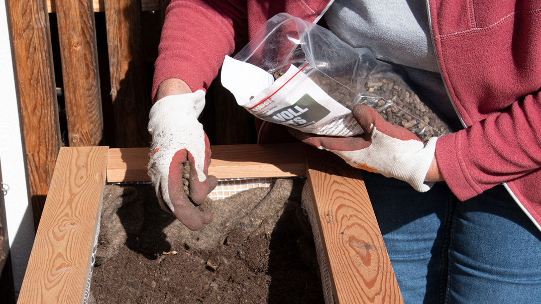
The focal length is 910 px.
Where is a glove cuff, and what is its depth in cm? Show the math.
Position in the image: (176, 108)
Endpoints: (148, 119), (204, 97)
Size in pixels = sqrt((204 - 148)^2 + (119 - 97)^2) = 60 px
Physical size ≈ 8.5 cm
Depth = focal length * physical size / size in pixels = 910 * 8.5 / 60 = 128.9 cm
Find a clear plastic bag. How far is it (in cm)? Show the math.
Position in the image: (322, 82)
Endpoints: (228, 58), (448, 128)
Size in pixels = sqrt((448 - 228)^2 + (128 - 58)^2) = 231 px
Physical size ≈ 32.1 cm
Depth = focal length * physical size / size in pixels = 910 * 32.1 / 231 = 126.5 cm
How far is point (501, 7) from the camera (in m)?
1.099
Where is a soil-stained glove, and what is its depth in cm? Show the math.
Position in the image: (176, 152)
Endpoints: (175, 94), (187, 227)
Size in pixels = sqrt((187 - 175)^2 + (227 - 94)^2) = 134 px
Physical size ≈ 18.7 cm
Depth = focal length * physical size / size in pixels = 910 * 18.7 / 134 = 127.0 cm
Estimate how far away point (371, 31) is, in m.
1.214
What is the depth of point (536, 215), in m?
1.222
